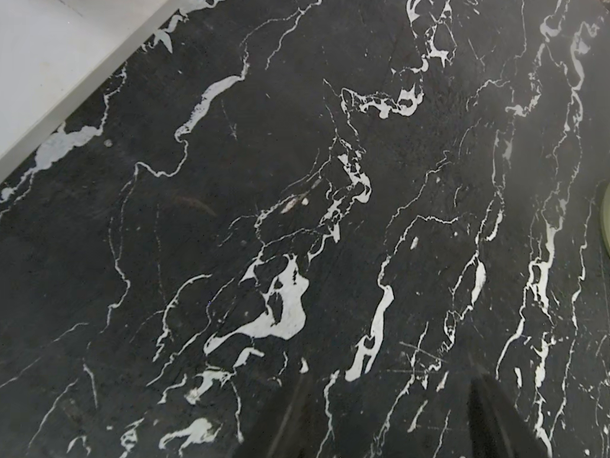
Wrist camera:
Prompt: Compare the spot at pixel (270, 12) with the spot at pixel (577, 210): which one is closer to the camera? Answer in JSON.
Response: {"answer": "spot at pixel (270, 12)"}

Prompt: what is distance between the spot at pixel (261, 41) and the spot at pixel (64, 215)
I need it in centimeters. Answer in JSON.
Response: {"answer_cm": 12.9}

Prompt: What's the camera depth reading for the spot at pixel (261, 41), in centimeters? Answer in JSON.
Response: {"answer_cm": 23.7}

Prompt: How much distance separates the camera from the spot at pixel (383, 321), in centimeters? Answer in JSON.
Response: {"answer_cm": 23.3}

Prompt: The spot at pixel (383, 321) to the spot at pixel (577, 210), how far, in centimeters? Answer in JSON.
Response: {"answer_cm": 19.4}

